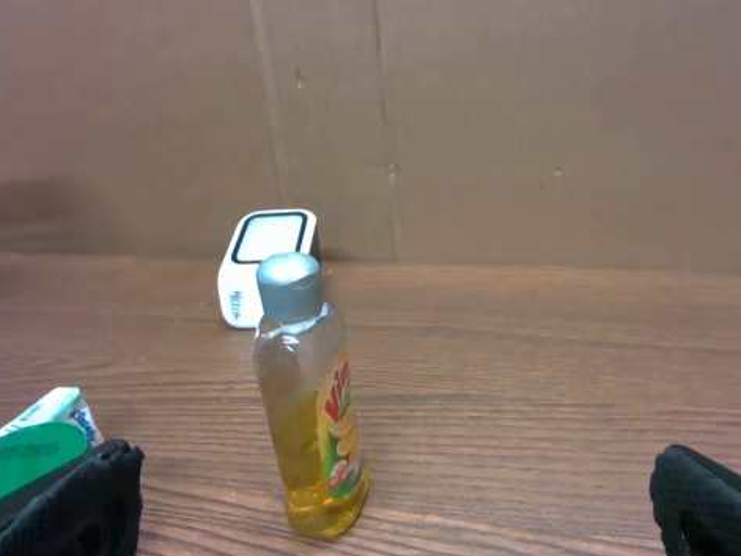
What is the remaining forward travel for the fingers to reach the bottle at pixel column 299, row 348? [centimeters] 14.1 cm
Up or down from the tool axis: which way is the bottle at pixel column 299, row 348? down
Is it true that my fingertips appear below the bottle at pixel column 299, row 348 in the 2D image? yes
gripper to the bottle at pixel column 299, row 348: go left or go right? left
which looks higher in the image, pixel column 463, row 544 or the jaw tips the jaw tips
